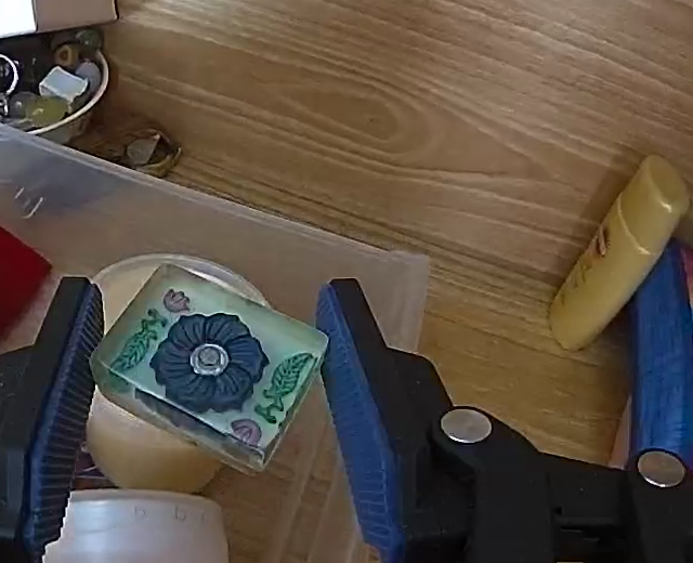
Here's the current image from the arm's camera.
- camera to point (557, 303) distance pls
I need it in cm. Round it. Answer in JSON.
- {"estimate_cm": 35}
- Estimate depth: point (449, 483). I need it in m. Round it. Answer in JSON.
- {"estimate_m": 0.08}
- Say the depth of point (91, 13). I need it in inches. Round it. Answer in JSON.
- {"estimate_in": 11}
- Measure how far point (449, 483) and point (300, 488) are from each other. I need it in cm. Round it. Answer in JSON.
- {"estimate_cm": 19}
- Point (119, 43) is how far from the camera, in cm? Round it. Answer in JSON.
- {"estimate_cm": 33}
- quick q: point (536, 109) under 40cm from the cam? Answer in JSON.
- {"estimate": true}
